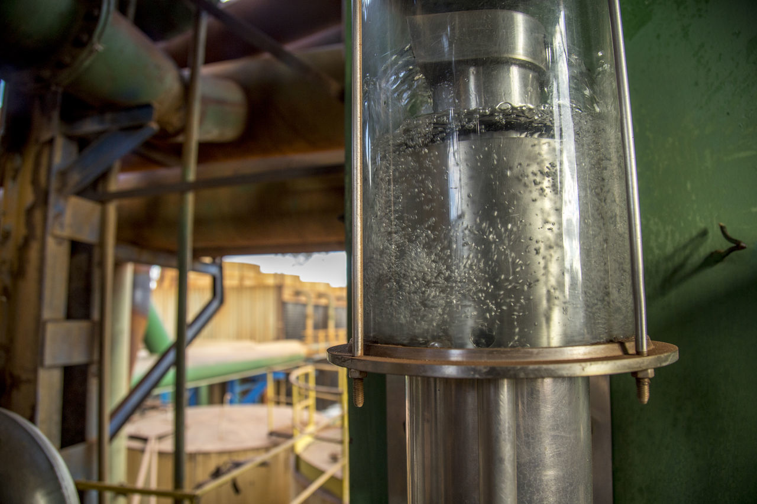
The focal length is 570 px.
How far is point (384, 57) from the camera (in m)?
1.406
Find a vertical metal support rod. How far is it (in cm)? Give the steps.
Position in the image: (188, 243)
Opposite edges: (177, 500), (196, 12)
Apparent size = √((196 − 177)² + (500 − 12)²) = 488 px
Real size ≈ 200.0 cm
Depth = focal length × real size ÷ apparent size = 570 × 200.0 ÷ 488 = 233.6 cm
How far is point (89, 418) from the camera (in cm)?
247.7
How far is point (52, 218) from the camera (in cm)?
236.6
